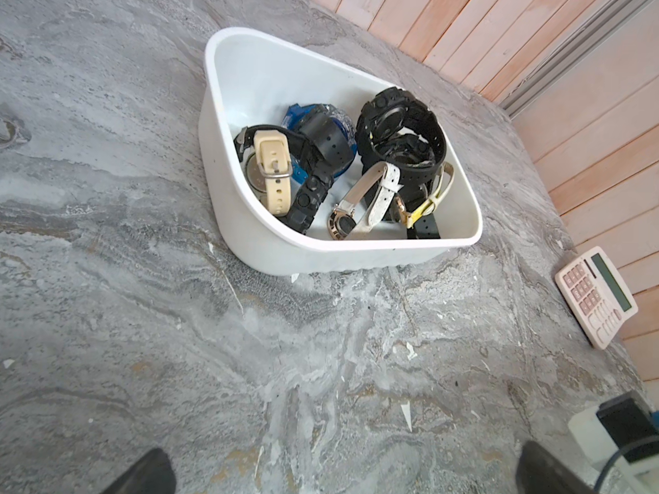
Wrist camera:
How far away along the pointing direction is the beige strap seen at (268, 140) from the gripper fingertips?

16.1 centimeters in the pointing direction.

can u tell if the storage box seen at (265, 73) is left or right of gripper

Going by the photo, left.

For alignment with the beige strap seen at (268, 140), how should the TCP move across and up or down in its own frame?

Move the gripper 4.7 centimeters to the left and 5.3 centimeters up.

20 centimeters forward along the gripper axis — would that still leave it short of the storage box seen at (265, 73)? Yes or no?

Yes

